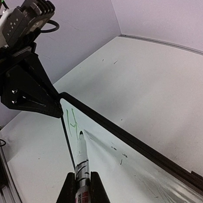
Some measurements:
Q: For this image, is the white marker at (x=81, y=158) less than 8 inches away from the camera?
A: yes
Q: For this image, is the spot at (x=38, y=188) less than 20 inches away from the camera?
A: yes
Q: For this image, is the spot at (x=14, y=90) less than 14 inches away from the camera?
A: yes
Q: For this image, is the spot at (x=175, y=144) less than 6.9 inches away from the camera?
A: no
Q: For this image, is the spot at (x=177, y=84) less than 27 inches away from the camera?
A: yes
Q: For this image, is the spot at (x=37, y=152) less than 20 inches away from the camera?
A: yes
